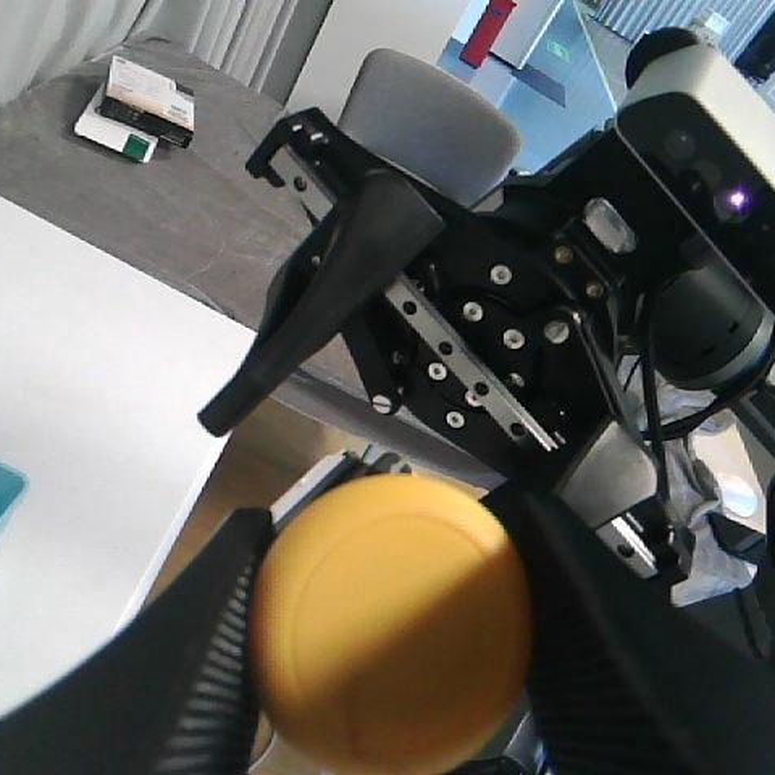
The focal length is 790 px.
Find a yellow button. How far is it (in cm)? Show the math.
Position in the image: (389, 628)
Opposite edges: (249, 624), (530, 624)
Size in pixels = 530 − 249 = 281 px
True size ≈ 3.5 cm
Depth = focal length × true size ÷ size in pixels = 790 × 3.5 ÷ 281 = 9.8 cm
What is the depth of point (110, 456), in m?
0.79
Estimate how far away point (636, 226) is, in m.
0.23
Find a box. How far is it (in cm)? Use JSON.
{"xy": [146, 100], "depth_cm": 127.3}
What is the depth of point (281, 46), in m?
2.40
